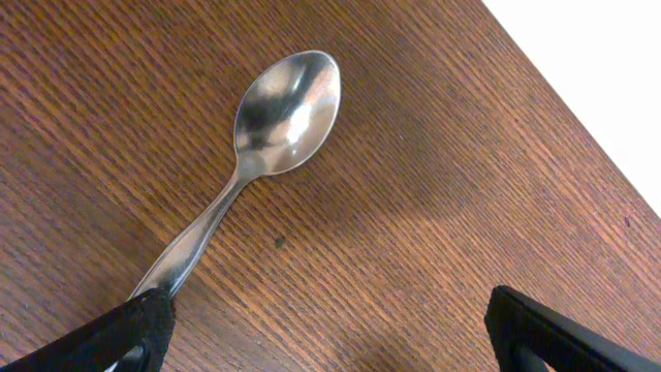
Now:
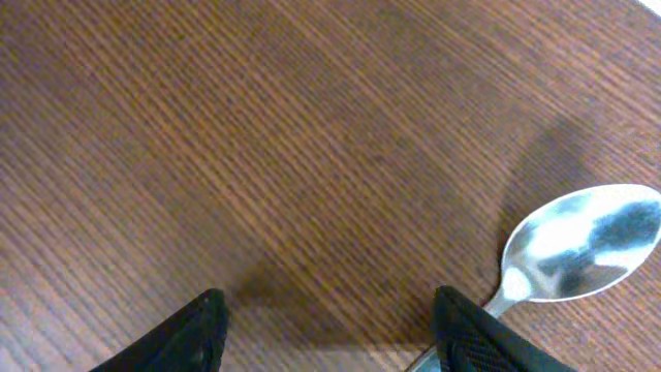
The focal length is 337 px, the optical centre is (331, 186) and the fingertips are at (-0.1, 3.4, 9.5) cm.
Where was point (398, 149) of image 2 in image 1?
[219, 64]
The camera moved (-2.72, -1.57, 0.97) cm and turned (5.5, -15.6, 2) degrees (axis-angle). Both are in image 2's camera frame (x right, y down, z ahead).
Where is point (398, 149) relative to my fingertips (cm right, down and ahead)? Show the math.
Match in image 1: (219, 64)
Lens distortion: small
Without the rotation = (219, 64) rotated by (-5.5, 15.6, -2) degrees = (313, 107)
Shift in x = 313 − 398 = -85 px
Pixels from centre = 313 − 331 = -18 px
Depth = (focal length × move right − pixels from centre × move ahead) ÷ shift = (337 × (-2.72) − (-18) × 0.97) ÷ (-85) = (-916.64 − (-17.46)) ÷ (-85) = -899.18 ÷ (-85) = 10.6 cm
Right of the camera = (x − centre x) × depth ÷ focal length = (398 − 331) × 10.6 ÷ 337 = 2.1 cm
Down from the camera = (y − centre y) × depth ÷ focal length = (149 − 186) × 10.6 ÷ 337 = -1.2 cm
From the fingertips = (right, down, depth) − fingertips = (2.1, -1.2, 10.6) − (-0.1, 3.4, 9.5) = (2.2, -4.6, 1.1) cm
Between the fingers? no
